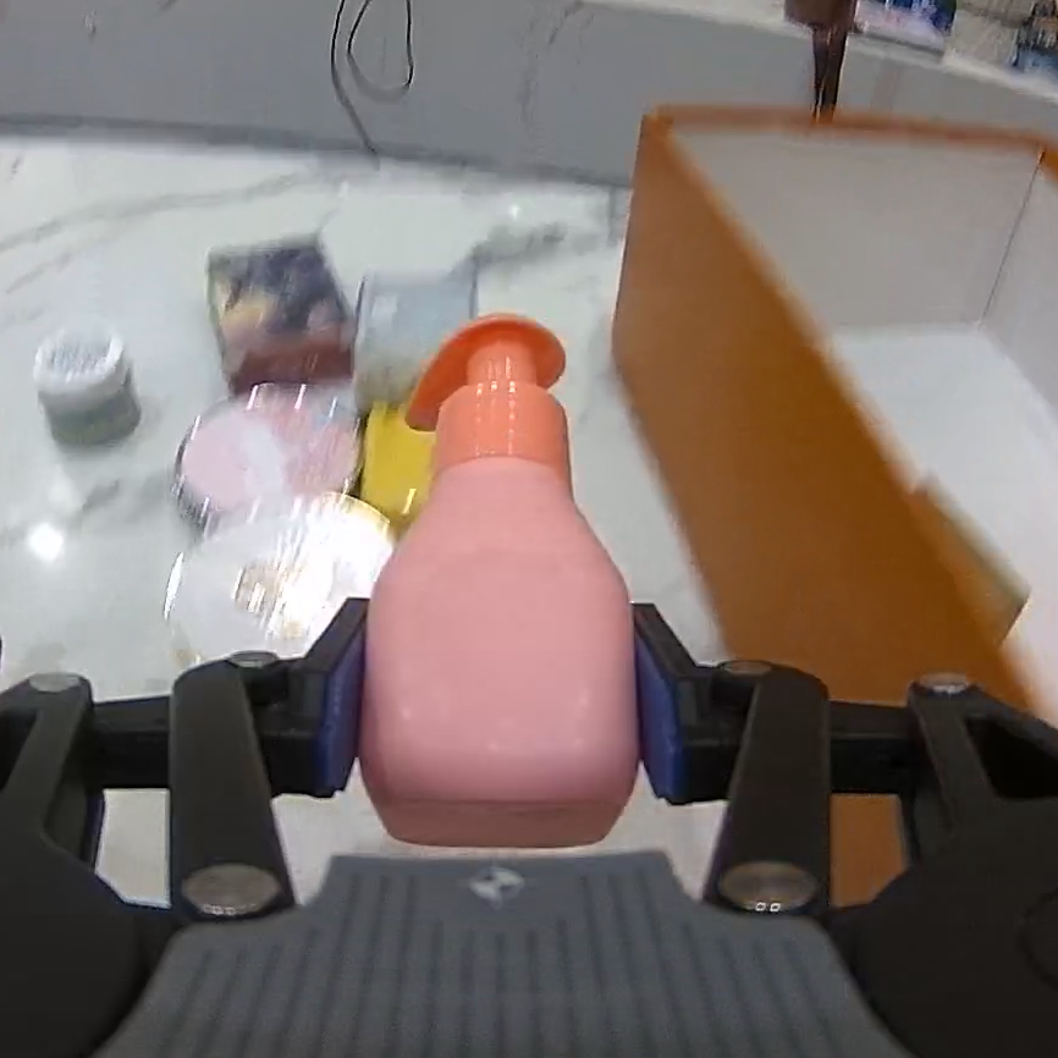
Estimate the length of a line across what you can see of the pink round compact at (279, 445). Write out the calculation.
Real size ≈ 7.0 cm
Endpoints: (175, 475), (357, 423)
Size in pixels = √((357 − 175)² + (475 − 423)²) = 189 px
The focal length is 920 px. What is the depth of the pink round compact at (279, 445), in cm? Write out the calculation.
Depth = focal length × real size ÷ size in pixels = 920 × 7.0 ÷ 189 = 34.1 cm
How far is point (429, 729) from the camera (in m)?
0.114
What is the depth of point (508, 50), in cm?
134.9
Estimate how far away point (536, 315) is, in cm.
43.0
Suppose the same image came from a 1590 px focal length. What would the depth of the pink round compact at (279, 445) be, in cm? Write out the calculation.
Depth = focal length × real size ÷ size in pixels = 1590 × 7.0 ÷ 189 = 58.9 cm
